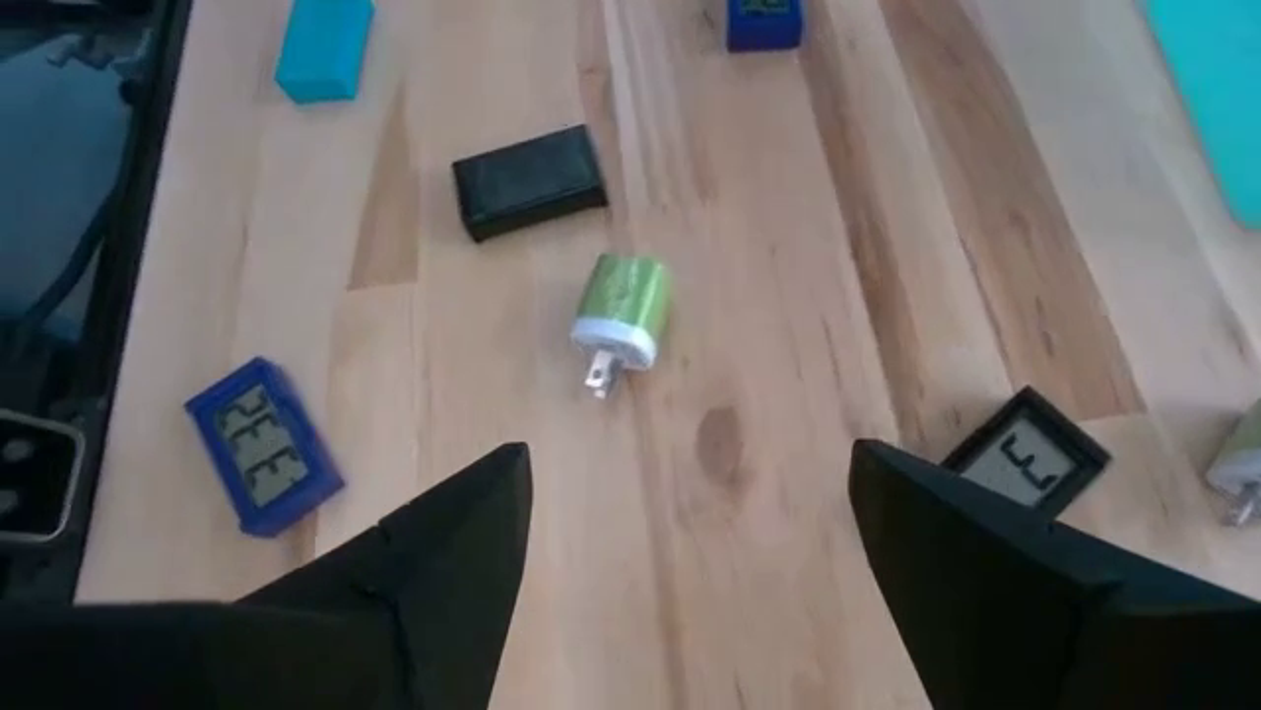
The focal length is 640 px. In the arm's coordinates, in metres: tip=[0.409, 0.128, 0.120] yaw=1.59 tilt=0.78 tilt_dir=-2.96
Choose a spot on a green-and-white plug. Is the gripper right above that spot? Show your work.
Green-and-white plug: pixel (625, 312)
Where the gripper would land: (730, 549)
Offset right in the picture ≈ -0.032 m
Offset up in the picture ≈ 0.079 m
Picture right, in the arm's axes = (cos(yaw), sin(yaw)) = (cos(1.59), sin(1.59)) = (-0.019, 1.000)
Picture up, in the arm's axes = (-sin(yaw), cos(yaw)) = (-1.000, -0.019)
Move = offset right * picture right + offset up * picture up = -0.032 * (-0.019, 1.000) + 0.079 * (-1.000, -0.019) = (-0.078, -0.034) m
New position = tip + move = (0.409, 0.128) + (-0.078, -0.034) = (0.331, 0.094) m
Length of the move = sqrt((-0.078)^2 + (-0.034)^2) = 0.085 m
Lined up (within 0.02 m)? 0.085 >= 0.02, so no
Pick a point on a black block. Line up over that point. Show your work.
Black block: pixel (527, 182)
Where the gripper would land: (730, 549)
Offset right in the picture ≈ -0.077 m
Offset up in the picture ≈ 0.149 m
Picture right, in the arm's axes = (cos(yaw), sin(yaw)) = (cos(1.59), sin(1.59)) = (-0.019, 1.000)
Picture up, in the arm's axes = (-sin(yaw), cos(yaw)) = (-1.000, -0.019)
Move = offset right * picture right + offset up * picture up = -0.077 * (-0.019, 1.000) + 0.149 * (-1.000, -0.019) = (-0.148, -0.080) m
New position = tip + move = (0.409, 0.128) + (-0.148, -0.080) = (0.261, 0.048) m
Length of the move = sqrt((-0.148)^2 + (-0.080)^2) = 0.168 m
Lined up already (within 0.02 m)? 0.168 >= 0.02, so no
